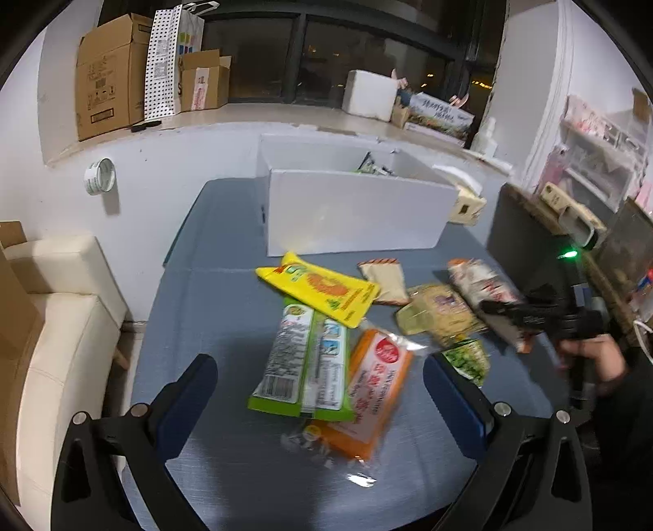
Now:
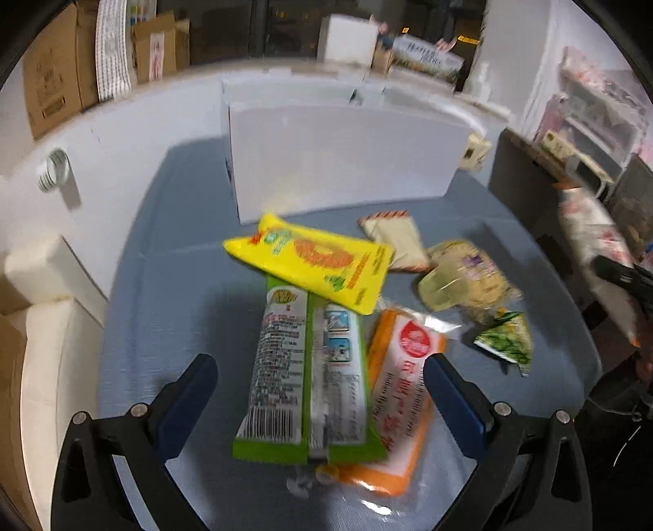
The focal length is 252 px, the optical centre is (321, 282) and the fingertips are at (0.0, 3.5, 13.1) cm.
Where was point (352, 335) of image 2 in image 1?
[340, 340]
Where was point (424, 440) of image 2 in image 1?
[385, 423]
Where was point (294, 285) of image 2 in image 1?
[304, 304]
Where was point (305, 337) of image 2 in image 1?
[308, 337]
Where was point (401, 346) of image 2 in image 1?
[376, 354]
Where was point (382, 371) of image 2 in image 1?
[359, 368]
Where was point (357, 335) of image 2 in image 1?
[344, 340]
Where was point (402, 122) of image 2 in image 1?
[398, 190]
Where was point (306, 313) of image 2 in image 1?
[310, 323]
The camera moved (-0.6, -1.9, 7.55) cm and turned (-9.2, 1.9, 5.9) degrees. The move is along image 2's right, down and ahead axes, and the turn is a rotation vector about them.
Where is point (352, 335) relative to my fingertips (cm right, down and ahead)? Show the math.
Match in image 1: (340, 340)
Lens distortion: small
With the camera's turn undone = (340, 340) rotated by (9.2, -1.9, -5.9) degrees = (335, 297)
Disparity in y = 297 - 335 = -38 px
Pixels from centre = 297 - 282 = 15 px
Depth = (focal length × move down - pixels from centre × move ahead) / disparity = (252 × (-1.9) - 15 × 7.55) / (-38) = (-478.8 - 113.25) / (-38) = -592.05 / (-38) = 15.6 cm
Right of the camera = (x - centre x) × depth / focal length = (352 - 321) × 15.6 / 252 = 1.9 cm
Down from the camera = (y - centre y) × depth / focal length = (335 - 282) × 15.6 / 252 = 3.3 cm
Offset = (right, down, depth) - fingertips = (1.9, 3.3, 15.6) - (0.0, 3.5, 13.1) = (1.9, -0.2, 2.5) cm
Would closing now pinch that exact spot? no
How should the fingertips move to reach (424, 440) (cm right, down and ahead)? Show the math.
Match in image 1: (385, 423)
Lens distortion: too large to triangulate
Estimated depth ≈ 13.6 cm
Right of the camera ≈ 7.0 cm
Down from the camera ≈ 10.7 cm
Offset = (right, down, depth) - fingertips = (7.0, 10.7, 13.6) - (0.0, 3.5, 13.1) = (7.0, 7.2, 0.5) cm
Would closing now pinch that exact spot? no
